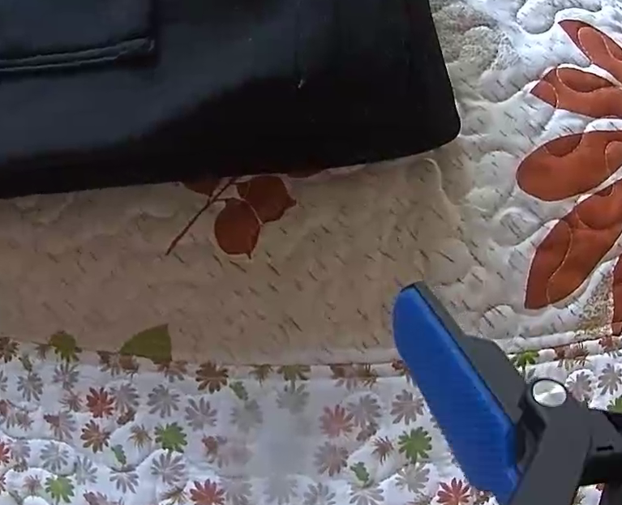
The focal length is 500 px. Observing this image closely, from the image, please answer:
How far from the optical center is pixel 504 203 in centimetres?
20.7

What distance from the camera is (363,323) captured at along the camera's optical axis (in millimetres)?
204

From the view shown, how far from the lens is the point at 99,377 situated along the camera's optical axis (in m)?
0.200

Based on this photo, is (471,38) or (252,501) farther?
(471,38)

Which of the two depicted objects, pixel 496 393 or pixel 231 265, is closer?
pixel 496 393

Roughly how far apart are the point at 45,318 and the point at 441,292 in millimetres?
175

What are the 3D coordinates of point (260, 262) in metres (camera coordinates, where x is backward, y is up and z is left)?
(-0.209, -0.004, 0.021)

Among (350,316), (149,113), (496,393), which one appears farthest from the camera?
(350,316)

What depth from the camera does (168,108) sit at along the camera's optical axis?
0.556ft

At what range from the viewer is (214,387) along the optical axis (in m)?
0.200

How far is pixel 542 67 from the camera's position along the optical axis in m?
0.214

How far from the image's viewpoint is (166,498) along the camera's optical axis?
0.616ft

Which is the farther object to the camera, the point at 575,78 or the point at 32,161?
the point at 575,78

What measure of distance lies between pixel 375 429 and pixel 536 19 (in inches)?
8.19

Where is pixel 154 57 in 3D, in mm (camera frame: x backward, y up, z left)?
(-179, 77, 60)

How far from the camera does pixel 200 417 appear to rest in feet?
0.647

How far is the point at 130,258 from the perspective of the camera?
0.690 feet

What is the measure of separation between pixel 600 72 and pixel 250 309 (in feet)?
0.671

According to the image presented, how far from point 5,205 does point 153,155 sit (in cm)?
10.2

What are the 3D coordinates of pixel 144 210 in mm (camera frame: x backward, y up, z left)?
(-214, 18, 74)

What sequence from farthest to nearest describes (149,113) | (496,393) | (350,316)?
(350,316) → (149,113) → (496,393)

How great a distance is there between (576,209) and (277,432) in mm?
159

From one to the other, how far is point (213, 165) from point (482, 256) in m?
0.120
